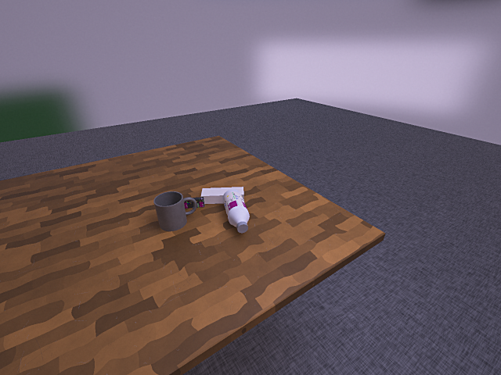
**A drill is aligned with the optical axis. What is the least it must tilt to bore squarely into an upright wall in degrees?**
31°

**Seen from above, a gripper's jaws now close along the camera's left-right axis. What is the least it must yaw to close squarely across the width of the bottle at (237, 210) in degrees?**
14°

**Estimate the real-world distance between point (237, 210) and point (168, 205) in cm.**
22.0 centimetres

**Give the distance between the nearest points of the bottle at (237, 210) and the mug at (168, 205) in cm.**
8.3 centimetres

